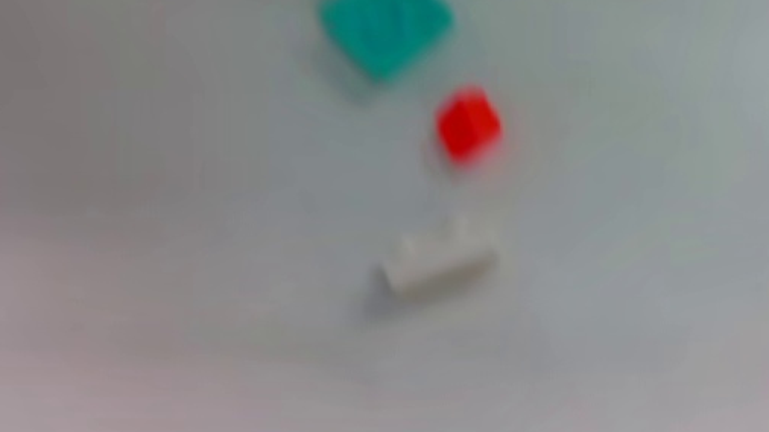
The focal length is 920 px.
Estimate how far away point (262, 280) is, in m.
0.275
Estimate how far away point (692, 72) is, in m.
0.304
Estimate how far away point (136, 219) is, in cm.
28.2
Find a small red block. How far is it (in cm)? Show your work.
Position in the image: (467, 120)
Endpoints: (443, 141), (490, 105)
Size in the image = sqrt((490 - 443)^2 + (141 - 105)^2) = 59 px
Real size: about 1.9 cm
Depth = focal length * real size / size in the image = 920 * 1.9 / 59 = 29.6 cm
